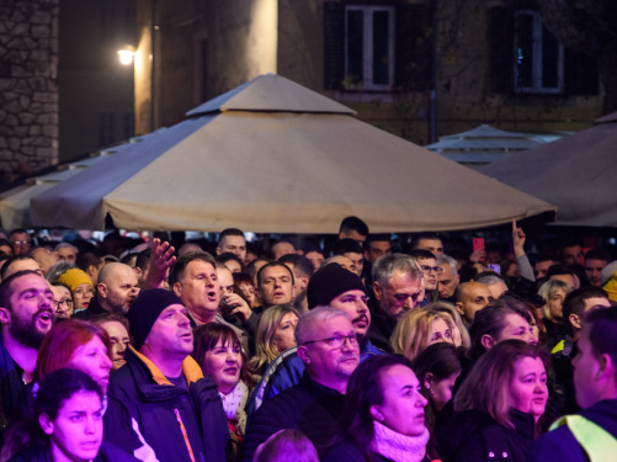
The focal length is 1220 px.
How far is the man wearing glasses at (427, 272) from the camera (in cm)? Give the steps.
Endpoints: (422, 249), (433, 301)
True size: about 39.0 cm
Size in the image = sqrt((433 - 422)^2 + (301 - 249)^2) = 53 px
Distance from the camera = focal length * true size / size in the image = 1220 * 39.0 / 53 = 897.7 cm
